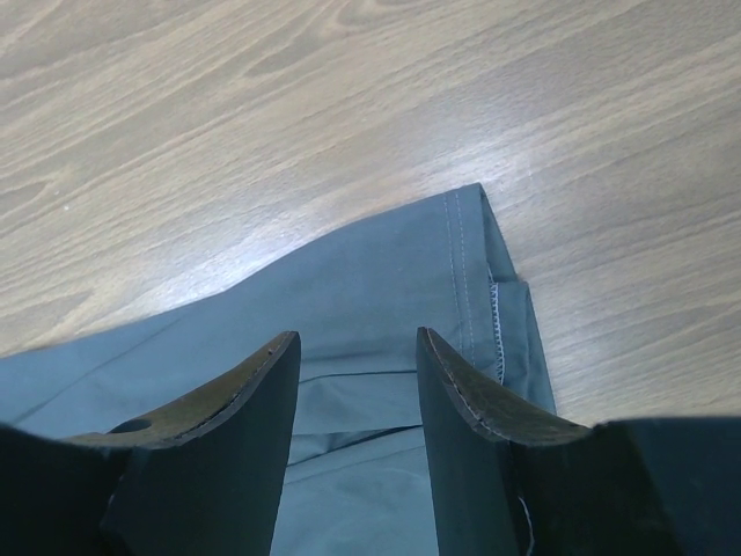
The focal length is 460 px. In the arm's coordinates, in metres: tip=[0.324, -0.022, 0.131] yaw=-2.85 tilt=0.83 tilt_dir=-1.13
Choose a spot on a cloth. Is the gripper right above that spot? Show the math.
Cloth: at (425, 263)
Going straight down, the gripper lands at: (394, 306)
Offset right in the picture ≈ 0.017 m
Offset up in the picture ≈ 0.023 m
Picture right, in the arm's axes = (cos(yaw), sin(yaw)) = (cos(-2.85), sin(-2.85)) = (-0.958, -0.287)
Picture up, in the arm's axes = (-sin(yaw), cos(yaw)) = (0.287, -0.958)
Move = offset right × picture right + offset up × picture up = 0.017 × (-0.958, -0.287) + 0.023 × (0.287, -0.958) = (-0.010, -0.027) m
Goal = tip + move = (0.324, -0.022) + (-0.010, -0.027) = (0.314, -0.049) m
Distance to move = √((-0.010)² + (-0.027)²) = 0.029 m
Lined up (within 0.02 m)? 0.029 ≥ 0.02, so no
